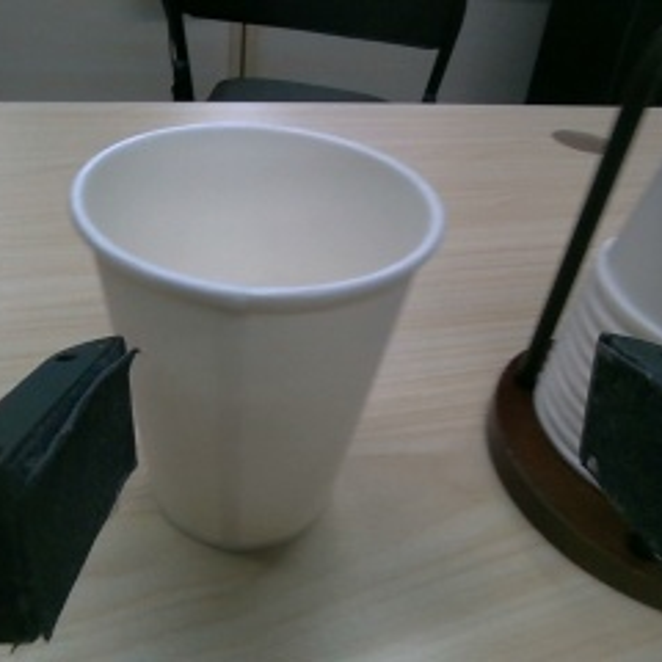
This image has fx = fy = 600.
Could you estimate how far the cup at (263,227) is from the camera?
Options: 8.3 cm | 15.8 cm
15.8 cm
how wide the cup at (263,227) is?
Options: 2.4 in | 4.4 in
2.4 in
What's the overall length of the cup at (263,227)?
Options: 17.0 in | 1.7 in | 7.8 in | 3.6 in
3.6 in
